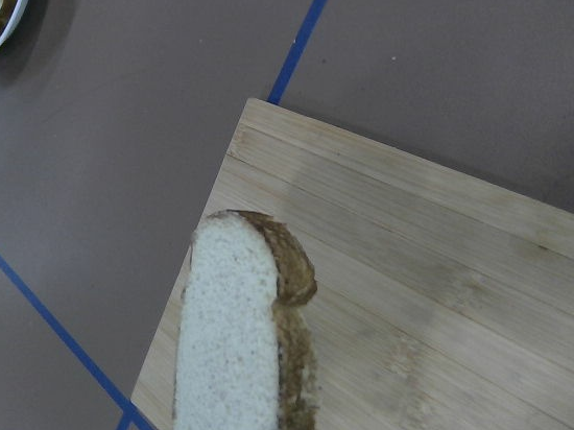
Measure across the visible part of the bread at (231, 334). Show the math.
Actual span ≈ 4.6 cm
Endpoints: (180, 333), (309, 336)
Span in pixels = √((309 − 180)² + (336 − 333)²) = 129 px
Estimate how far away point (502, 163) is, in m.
0.254
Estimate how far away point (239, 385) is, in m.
0.154
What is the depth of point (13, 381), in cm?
48.1
